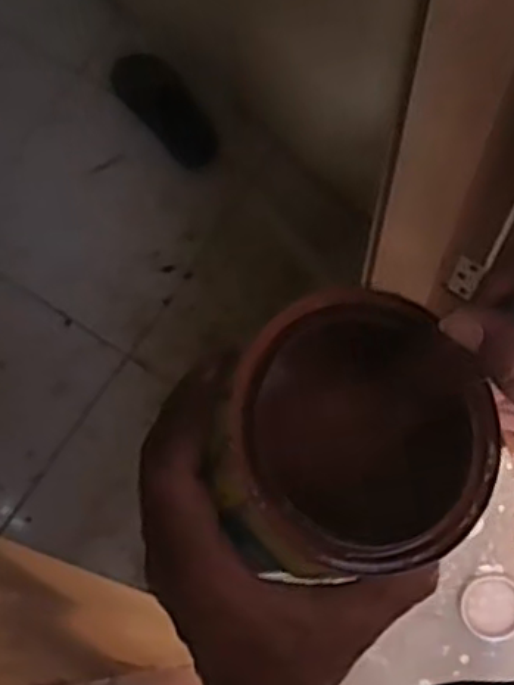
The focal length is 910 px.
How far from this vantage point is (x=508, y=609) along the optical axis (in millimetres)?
1272

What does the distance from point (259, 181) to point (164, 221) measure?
0.180 metres

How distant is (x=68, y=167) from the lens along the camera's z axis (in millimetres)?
1650

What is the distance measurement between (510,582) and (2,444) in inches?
33.54

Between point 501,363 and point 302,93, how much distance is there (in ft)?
4.395

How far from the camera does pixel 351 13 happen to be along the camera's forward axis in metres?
1.420

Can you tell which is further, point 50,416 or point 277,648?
point 50,416

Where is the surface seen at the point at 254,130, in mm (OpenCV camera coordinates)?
(-4, -356, 1601)

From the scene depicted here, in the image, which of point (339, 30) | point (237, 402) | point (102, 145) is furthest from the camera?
point (102, 145)

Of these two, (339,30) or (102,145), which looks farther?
(102,145)

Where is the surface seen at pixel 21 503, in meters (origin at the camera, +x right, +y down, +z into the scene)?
(-0.394, 0.271, 1.515)

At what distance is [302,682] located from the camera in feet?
1.161

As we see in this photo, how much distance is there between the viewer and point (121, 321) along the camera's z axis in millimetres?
1570

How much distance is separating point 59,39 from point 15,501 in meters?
0.844

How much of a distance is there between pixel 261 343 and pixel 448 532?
3.84 inches

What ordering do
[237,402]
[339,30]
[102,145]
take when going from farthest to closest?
1. [102,145]
2. [339,30]
3. [237,402]

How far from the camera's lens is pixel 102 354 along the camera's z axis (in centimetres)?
155.0

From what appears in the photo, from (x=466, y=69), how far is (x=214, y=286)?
1052mm

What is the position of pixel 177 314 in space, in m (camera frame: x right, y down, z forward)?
(-0.136, -0.045, 1.588)

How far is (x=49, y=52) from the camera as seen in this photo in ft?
5.697

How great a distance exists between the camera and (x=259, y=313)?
161.4 centimetres

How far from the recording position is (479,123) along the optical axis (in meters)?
0.609

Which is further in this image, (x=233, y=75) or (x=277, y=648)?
(x=233, y=75)
